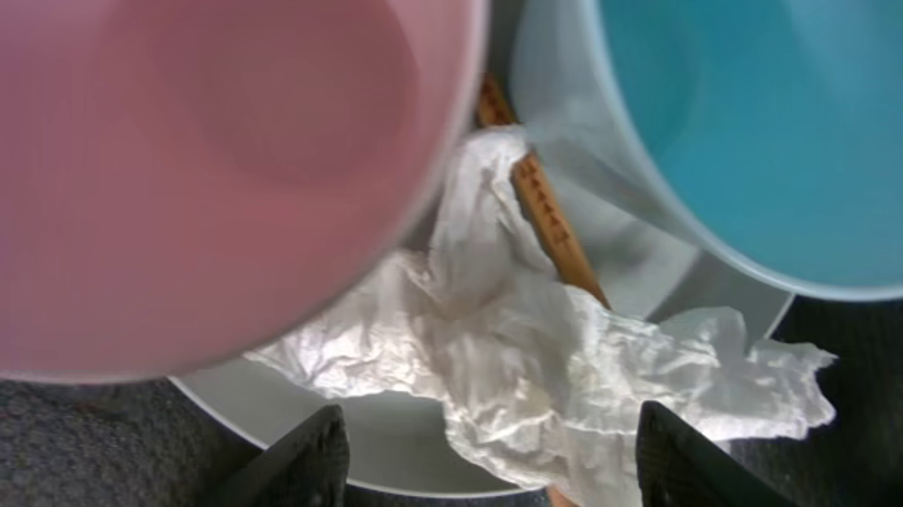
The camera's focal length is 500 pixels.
distance from fingertips to the pink cup at (235, 105): 9.8 centimeters
